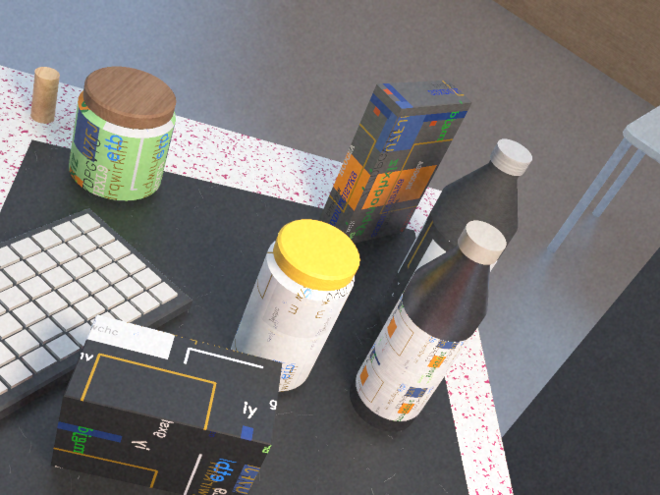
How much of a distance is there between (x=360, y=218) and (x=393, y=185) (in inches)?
1.80

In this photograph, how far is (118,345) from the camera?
1.565 feet

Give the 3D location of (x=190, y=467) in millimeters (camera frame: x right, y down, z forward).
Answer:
(-89, 140, 479)

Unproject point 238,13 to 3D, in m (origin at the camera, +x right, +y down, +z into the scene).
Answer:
(-0.343, -0.876, 2.804)

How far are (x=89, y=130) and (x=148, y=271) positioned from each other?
134mm

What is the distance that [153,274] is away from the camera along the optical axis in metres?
0.614

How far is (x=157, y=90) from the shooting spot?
66.7cm

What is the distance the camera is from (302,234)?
0.532 m

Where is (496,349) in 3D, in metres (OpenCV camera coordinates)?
(0.425, 0.259, 1.893)

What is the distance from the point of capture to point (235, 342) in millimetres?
586

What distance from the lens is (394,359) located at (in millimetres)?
553

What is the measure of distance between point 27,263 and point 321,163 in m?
0.364

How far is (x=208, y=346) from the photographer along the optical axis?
1.641 feet

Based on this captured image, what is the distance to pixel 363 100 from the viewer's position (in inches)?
103.64

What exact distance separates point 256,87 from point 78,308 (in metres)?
1.969

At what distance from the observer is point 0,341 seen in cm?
52.5

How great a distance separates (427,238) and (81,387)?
303 mm

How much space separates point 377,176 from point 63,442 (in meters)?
0.362
